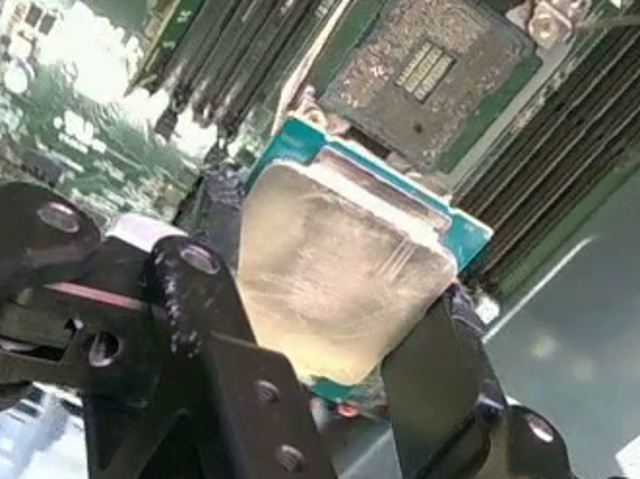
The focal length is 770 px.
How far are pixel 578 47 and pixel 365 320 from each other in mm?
171

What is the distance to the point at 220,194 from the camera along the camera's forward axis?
134 millimetres

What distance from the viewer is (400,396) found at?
14.5cm

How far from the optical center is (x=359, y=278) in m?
0.146

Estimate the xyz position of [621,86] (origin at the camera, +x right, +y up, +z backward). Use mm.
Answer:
(106, 54, -284)

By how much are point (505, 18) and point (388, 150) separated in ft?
0.193

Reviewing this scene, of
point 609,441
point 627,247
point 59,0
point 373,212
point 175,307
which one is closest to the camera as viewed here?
point 175,307

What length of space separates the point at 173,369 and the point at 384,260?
0.061 metres

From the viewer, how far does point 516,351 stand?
12.11 inches

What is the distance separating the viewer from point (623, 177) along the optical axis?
11.87 inches

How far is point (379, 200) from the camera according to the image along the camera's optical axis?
14.1cm

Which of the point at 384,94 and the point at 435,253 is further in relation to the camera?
the point at 384,94

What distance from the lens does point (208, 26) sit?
10.50 inches

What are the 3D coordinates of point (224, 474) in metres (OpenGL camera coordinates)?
(-0.009, -0.023, -0.073)

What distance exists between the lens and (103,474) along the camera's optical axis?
0.326 feet

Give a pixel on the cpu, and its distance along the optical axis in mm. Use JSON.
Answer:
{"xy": [344, 266], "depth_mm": 144}

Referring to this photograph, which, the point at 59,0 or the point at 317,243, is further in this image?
the point at 59,0

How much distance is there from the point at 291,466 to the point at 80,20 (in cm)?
22.9
